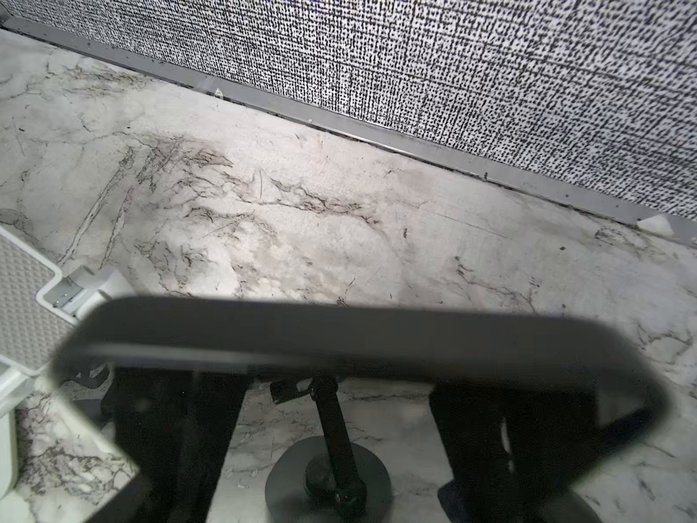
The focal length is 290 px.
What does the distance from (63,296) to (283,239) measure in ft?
0.445

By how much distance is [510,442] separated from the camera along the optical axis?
5.9 cm

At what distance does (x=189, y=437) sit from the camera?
5.6 centimetres

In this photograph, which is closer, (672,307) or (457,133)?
(672,307)

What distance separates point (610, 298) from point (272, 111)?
313 millimetres

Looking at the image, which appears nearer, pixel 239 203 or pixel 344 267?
pixel 344 267

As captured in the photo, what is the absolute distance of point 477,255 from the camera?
0.225 meters

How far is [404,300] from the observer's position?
0.696 ft

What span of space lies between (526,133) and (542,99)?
1.07 inches

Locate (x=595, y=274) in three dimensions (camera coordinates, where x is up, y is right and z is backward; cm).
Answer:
(-0.8, 17.2, -22.1)

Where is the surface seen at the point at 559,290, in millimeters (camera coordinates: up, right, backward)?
(-18, 145, -216)

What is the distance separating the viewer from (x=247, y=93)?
1.001 feet

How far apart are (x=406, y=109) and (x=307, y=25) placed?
11.0cm

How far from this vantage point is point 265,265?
8.71 inches

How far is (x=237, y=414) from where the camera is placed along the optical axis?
0.088 m

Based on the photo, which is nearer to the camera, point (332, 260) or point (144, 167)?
point (332, 260)

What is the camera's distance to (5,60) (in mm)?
310

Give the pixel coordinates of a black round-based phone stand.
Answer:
(327, 471)
